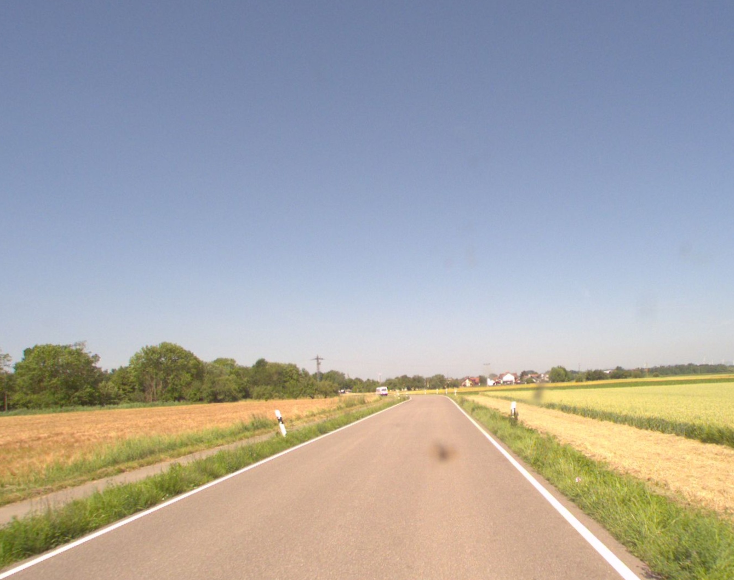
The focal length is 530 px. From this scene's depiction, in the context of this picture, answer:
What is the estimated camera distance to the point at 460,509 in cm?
627

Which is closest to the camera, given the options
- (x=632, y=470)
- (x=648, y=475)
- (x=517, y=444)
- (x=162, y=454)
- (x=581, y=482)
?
(x=581, y=482)

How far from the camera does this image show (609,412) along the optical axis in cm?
2376

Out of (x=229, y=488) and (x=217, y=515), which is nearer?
(x=217, y=515)

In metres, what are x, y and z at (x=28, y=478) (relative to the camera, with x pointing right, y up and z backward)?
(-7.80, -4.37, -12.90)

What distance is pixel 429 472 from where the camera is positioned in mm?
8913

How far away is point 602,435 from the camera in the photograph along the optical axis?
55.6 ft

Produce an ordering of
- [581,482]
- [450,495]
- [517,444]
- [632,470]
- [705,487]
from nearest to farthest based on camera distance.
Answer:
[581,482] → [450,495] → [705,487] → [632,470] → [517,444]

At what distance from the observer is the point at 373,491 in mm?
7406

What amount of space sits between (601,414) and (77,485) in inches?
872

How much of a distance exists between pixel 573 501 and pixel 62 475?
1245 centimetres

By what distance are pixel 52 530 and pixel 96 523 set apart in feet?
2.25

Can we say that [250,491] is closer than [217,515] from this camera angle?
No

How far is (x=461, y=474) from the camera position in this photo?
8.55 m

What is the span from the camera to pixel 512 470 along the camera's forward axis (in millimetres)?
8833

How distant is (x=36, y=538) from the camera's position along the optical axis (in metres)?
5.84

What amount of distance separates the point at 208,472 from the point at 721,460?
37.5ft

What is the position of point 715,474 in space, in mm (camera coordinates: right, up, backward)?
(6683, -3419, -9033)

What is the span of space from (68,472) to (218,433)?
30.0 feet

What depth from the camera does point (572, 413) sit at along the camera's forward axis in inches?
1187

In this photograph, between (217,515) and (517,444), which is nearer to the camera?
(217,515)

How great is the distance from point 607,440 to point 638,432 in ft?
12.0

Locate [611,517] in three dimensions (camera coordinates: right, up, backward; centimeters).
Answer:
(263, -239, -514)
